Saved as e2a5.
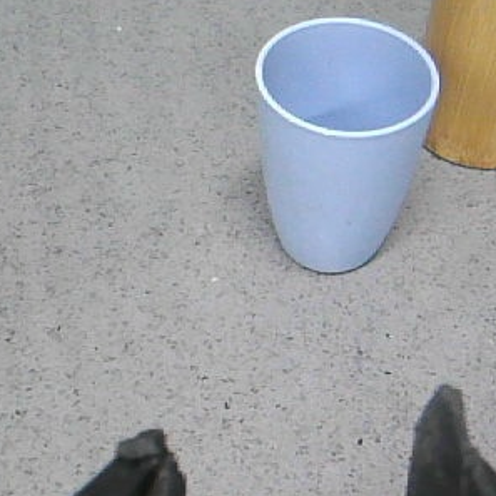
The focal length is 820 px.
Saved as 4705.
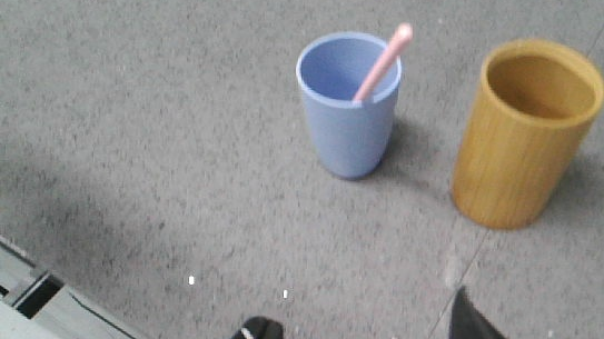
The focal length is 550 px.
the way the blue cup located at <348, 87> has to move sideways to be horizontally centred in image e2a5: left.
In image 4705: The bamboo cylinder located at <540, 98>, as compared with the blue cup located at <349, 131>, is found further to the right in the image.
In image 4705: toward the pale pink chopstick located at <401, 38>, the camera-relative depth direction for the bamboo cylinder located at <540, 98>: closer
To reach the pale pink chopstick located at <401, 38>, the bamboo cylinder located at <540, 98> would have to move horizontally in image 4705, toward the left.
